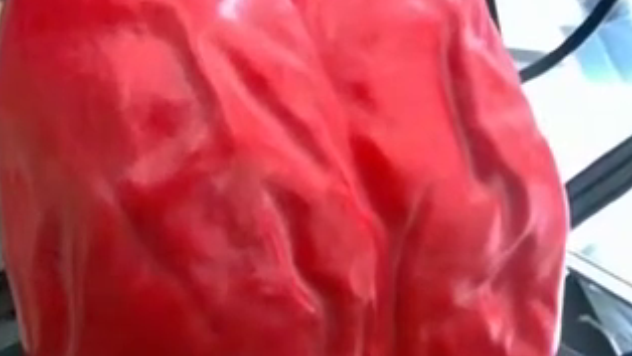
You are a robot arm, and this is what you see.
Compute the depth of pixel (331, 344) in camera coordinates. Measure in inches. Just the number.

2.7

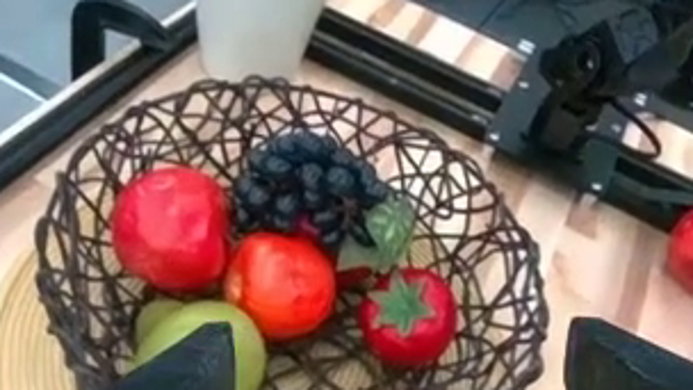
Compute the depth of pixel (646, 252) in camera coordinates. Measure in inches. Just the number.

27.1

